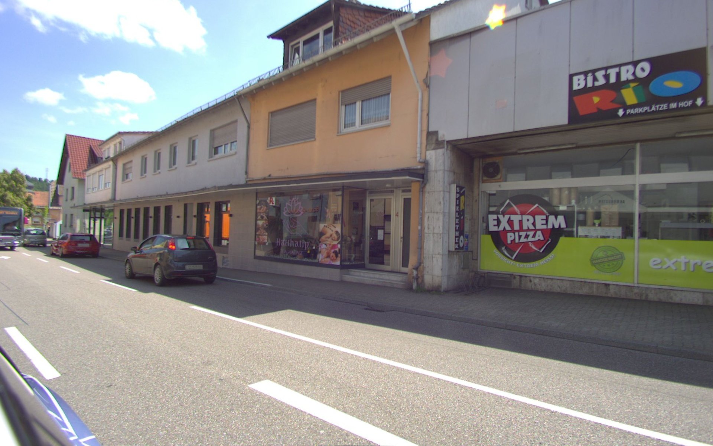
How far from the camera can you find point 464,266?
9507 millimetres

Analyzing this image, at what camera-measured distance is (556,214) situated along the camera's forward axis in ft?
28.4

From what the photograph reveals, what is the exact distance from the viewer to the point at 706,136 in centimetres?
722

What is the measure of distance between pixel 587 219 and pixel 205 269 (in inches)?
382

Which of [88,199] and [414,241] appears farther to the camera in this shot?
[88,199]

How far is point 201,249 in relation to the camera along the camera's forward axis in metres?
11.6

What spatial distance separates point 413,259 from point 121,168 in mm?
25302

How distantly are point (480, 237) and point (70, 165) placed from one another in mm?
49453

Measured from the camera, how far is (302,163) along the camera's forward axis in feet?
40.3

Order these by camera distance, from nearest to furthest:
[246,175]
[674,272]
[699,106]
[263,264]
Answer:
1. [699,106]
2. [674,272]
3. [263,264]
4. [246,175]

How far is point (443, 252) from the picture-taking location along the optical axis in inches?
351

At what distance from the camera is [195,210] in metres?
17.5

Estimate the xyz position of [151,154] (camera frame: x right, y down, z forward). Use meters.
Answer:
(-12.07, -3.98, 22.45)

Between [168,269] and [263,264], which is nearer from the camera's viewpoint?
[168,269]

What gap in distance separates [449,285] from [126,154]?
2471 centimetres

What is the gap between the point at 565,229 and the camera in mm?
8608

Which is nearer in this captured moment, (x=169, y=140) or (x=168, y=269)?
(x=168, y=269)

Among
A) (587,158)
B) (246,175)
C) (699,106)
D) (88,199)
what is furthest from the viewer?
(88,199)

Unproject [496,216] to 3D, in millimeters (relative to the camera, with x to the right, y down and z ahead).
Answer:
(4564, -175, 11618)

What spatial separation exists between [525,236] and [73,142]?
4891 cm

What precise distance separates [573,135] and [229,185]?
12.3m

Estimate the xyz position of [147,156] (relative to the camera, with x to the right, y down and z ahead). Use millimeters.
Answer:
(-12699, -3939, 23087)

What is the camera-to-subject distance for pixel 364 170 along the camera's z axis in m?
10.6
